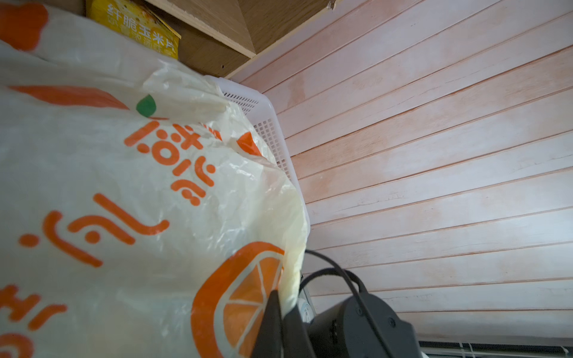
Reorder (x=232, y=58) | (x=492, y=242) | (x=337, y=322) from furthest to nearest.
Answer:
(x=492, y=242)
(x=232, y=58)
(x=337, y=322)

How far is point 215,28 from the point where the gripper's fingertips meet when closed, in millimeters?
283

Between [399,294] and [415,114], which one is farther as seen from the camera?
[399,294]

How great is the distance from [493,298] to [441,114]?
0.433 metres

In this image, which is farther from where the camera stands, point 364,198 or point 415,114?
point 364,198

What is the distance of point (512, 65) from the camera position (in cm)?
38.7

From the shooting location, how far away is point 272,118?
1.698 ft

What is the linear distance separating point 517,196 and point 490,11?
0.350m

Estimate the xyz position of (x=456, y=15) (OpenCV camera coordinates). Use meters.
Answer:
(0.349, -0.314, 0.398)

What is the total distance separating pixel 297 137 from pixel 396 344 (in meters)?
0.485

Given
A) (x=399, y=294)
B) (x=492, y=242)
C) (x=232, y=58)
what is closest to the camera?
(x=232, y=58)

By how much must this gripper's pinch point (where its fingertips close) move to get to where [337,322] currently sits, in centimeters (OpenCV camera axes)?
(4.1, 4.1, 5.0)

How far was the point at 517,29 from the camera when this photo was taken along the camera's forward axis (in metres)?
0.374

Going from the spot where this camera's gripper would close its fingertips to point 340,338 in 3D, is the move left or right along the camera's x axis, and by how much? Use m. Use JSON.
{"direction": "right", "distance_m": 0.042}

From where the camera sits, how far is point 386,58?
0.455 m

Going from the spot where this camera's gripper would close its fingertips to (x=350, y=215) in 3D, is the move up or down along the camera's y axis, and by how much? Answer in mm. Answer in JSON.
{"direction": "down", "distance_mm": 30}

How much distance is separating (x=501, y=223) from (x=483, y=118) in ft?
0.726

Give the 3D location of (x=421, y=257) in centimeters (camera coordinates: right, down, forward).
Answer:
(36.8, 17.7, 52.3)

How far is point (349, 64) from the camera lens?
48.3 centimetres

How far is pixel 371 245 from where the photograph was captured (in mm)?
564

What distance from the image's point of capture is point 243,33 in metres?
0.309

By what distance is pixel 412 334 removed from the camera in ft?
0.506

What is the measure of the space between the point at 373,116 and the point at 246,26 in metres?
0.338

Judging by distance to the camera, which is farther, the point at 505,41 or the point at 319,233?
the point at 319,233

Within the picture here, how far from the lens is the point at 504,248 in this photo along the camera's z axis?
45.5 cm

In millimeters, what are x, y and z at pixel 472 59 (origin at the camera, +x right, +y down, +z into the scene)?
(387, -237, 404)

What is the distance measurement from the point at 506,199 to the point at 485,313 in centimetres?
27.3
